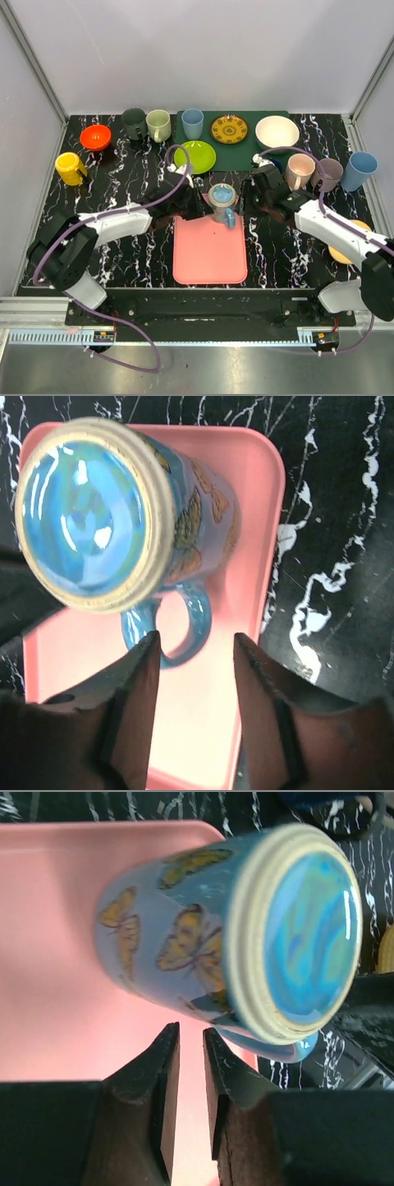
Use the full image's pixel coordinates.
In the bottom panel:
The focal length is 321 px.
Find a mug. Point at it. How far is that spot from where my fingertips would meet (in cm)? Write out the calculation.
Where the fingertips would meet: pixel (193, 1033), depth ≈ 14.9 cm
Mug: pixel (204, 939), depth ≈ 10.7 cm
Ahead = object depth - fingertip depth = 10.7 - 14.9 = -4.2 cm
Right of the fingertips ≈ 0.4 cm
Down from the fingertips ≈ -3.7 cm
Total distance = √(ahead² + right² + down²) = √((-4.2)² + 0.4² + (-3.7)²) = 5.6 cm
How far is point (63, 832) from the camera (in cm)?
15.7
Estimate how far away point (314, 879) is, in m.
0.114
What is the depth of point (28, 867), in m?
0.155
